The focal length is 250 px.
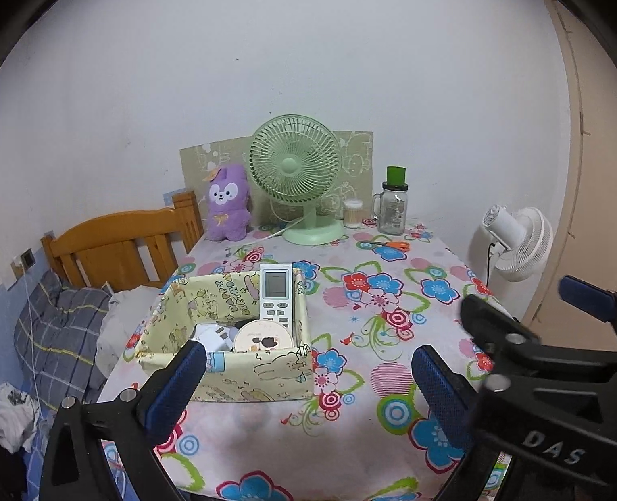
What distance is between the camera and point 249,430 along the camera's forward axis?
0.221 meters

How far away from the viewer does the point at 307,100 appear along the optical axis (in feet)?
2.067

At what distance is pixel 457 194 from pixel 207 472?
983 millimetres

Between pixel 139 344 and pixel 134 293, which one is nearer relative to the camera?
pixel 139 344

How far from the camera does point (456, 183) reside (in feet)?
2.444

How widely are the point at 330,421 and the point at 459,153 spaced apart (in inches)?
34.01

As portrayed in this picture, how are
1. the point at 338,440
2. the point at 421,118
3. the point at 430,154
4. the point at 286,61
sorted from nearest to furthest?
the point at 338,440 → the point at 286,61 → the point at 421,118 → the point at 430,154

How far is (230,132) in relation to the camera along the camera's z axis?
659mm

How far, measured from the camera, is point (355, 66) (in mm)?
576

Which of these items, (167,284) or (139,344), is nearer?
(139,344)

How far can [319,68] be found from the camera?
22.86 inches

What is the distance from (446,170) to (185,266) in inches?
33.70

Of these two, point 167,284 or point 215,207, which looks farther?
point 215,207

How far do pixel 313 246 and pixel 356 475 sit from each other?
20.18 inches

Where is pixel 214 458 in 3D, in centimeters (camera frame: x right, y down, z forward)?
(-10.4, 22.4, 18.4)

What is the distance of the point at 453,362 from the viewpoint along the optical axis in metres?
0.281

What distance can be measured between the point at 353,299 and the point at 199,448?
341 millimetres

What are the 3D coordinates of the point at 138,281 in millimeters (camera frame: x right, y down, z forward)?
(-691, 113, 834)

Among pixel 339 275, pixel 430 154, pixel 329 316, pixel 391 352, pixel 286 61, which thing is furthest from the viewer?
pixel 430 154

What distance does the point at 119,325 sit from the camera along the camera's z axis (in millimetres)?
461

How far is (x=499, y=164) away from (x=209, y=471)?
3.767 feet

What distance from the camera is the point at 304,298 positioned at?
0.290 meters

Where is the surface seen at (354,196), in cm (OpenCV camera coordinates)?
(14.4, -17.4, 76.6)
